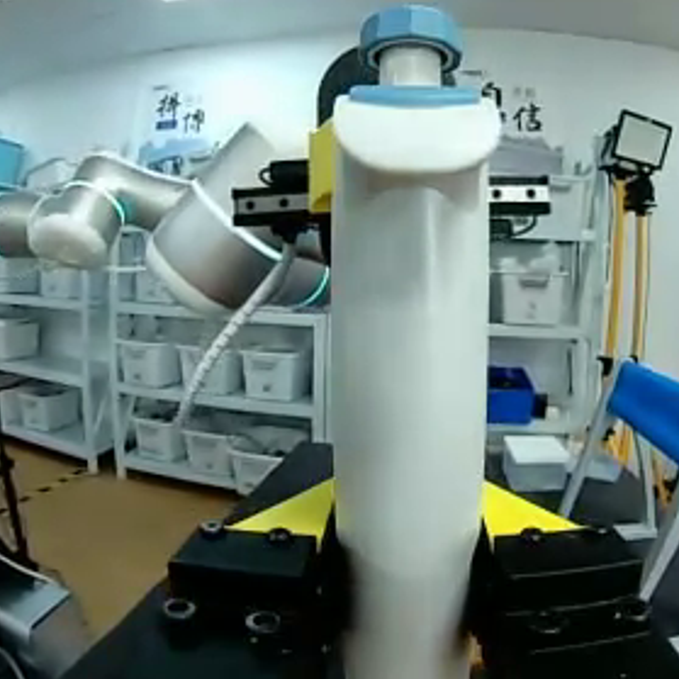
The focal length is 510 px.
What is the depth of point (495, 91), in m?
2.680
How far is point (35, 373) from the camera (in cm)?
239.2
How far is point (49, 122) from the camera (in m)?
2.954
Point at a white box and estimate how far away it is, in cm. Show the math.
Location: (278, 376)
Opposite edges: (243, 374), (309, 376)
Apparent span = √((309 - 243)² + (376 - 374)²) = 66 px
Physical span ≈ 31.5 cm
Depth = focal length · physical span / apparent span = 510 · 31.5 / 66 = 243.4 cm
